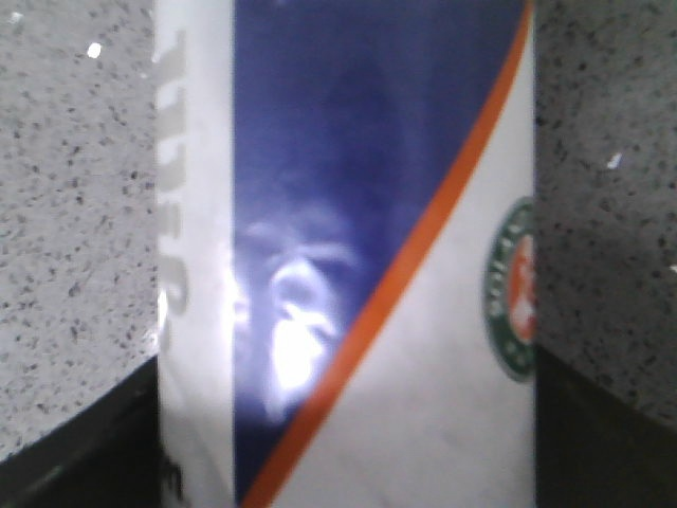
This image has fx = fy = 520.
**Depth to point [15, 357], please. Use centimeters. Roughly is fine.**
I'd estimate 16 centimeters.

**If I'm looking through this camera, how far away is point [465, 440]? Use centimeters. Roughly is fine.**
Close to 7 centimeters.

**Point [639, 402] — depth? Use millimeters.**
Looks like 136 millimeters.

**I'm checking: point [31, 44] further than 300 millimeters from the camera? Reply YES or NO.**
NO

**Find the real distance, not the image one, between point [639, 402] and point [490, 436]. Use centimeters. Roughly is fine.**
Roughly 8 centimeters in a straight line.

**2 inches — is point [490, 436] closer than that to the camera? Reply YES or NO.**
NO

